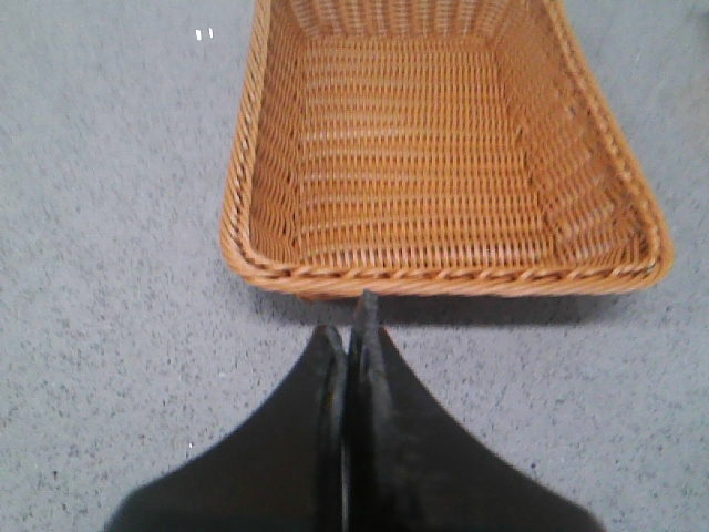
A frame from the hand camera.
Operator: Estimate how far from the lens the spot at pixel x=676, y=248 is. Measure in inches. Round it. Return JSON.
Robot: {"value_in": 15}
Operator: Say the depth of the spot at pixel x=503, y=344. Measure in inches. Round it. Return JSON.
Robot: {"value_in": 13}
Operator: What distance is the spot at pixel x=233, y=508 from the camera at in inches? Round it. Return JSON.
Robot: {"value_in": 2}
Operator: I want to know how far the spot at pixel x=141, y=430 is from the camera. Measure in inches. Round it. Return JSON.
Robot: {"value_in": 11}
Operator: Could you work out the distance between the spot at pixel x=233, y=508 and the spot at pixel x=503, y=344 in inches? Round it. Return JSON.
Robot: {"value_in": 12}
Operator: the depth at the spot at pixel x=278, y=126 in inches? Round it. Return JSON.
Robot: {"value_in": 15}
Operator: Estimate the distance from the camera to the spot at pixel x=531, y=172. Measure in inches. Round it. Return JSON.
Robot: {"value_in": 15}
